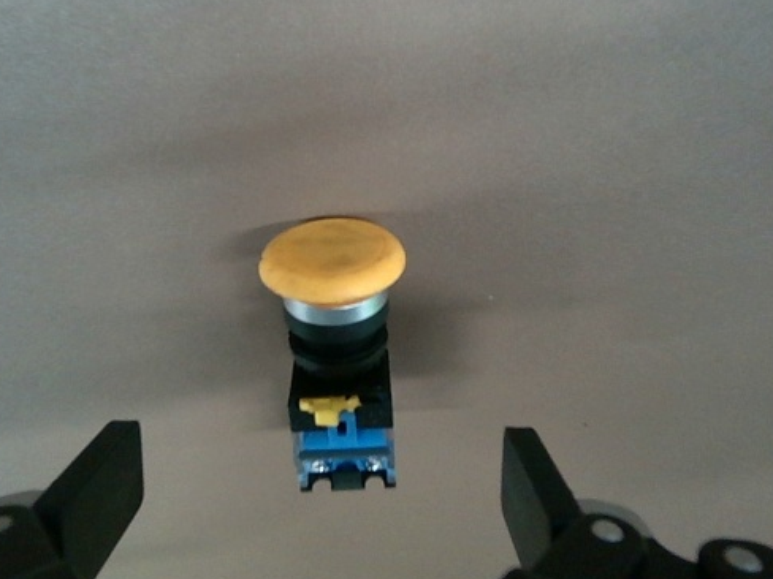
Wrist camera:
Find the offset of the button at (333, 333) from the fingertip point, expressed in the gripper frame. In millimeters, please. No need to be exact. Don't use digits.
right by three millimetres, then up by thirty-five millimetres, then back by zero millimetres
